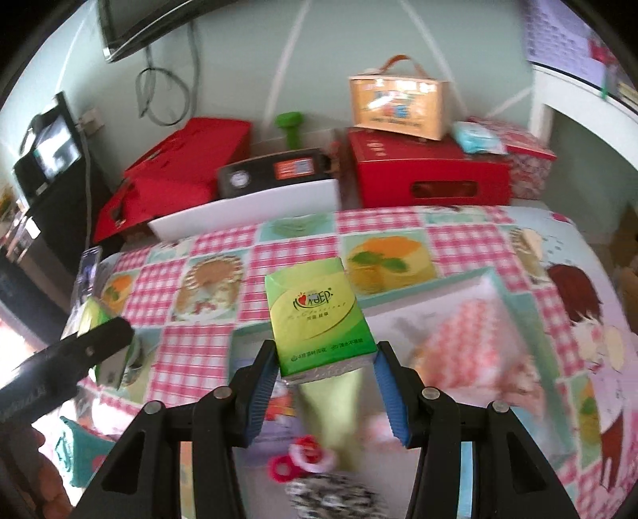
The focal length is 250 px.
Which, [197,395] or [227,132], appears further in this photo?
[227,132]

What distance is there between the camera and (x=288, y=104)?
0.505 metres

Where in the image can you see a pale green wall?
(246, 59)

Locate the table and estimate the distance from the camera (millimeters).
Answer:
(304, 248), 325 millimeters

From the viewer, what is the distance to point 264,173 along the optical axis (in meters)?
0.369

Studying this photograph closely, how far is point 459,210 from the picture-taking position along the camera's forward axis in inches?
12.97

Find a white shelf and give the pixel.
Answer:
(578, 91)

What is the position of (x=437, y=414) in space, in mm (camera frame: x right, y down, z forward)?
(35, 41, 62)

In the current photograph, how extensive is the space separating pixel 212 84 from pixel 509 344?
2.617 ft

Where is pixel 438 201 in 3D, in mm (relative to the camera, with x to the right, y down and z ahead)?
(213, -150, 404)

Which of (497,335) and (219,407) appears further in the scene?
(497,335)

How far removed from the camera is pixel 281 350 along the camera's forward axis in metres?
0.106

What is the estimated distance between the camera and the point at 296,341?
0.350 feet

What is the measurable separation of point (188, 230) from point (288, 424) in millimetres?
418

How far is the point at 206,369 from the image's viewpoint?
23.9 centimetres

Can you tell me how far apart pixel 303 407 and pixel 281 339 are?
111mm

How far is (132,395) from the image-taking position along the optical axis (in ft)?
0.732

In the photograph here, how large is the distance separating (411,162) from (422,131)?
0.354 feet

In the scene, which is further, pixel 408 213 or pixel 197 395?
pixel 408 213

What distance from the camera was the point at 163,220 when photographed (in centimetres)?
42.0
